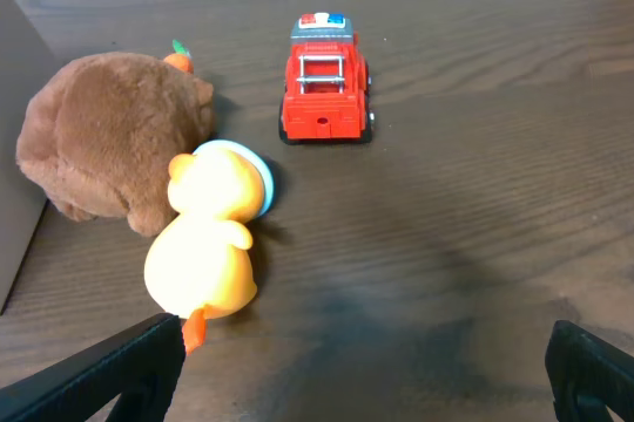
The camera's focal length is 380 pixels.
Q: left or right: which way does the orange duck at (208, 239) go to reach the brown plush at (110, 134)?
A: left
Q: To put the brown plush at (110, 134) at the orange duck at (208, 239), which way in the frame must it move? Answer with up or down.
A: down
Q: In the wrist camera image, does the red fire truck at (325, 80) need to be moved right or left to be at the brown plush at (110, 134)?
A: left
Q: To bring the orange duck at (208, 239) over to the red fire truck at (325, 80), does the robot need to move it down or up in the image?
A: up
